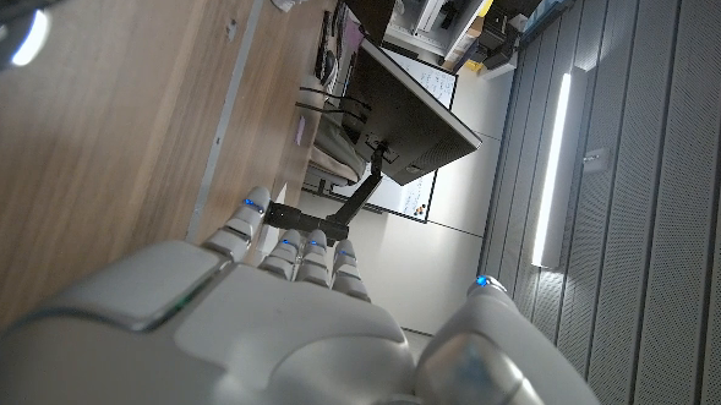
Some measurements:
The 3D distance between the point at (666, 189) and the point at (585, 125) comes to two feet.
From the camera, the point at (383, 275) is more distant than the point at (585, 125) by two feet.
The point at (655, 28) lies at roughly five feet from the camera.
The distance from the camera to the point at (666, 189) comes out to four feet.
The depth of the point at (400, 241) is eight feet.
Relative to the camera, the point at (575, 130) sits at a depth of six feet.
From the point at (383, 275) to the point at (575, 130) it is five feet.
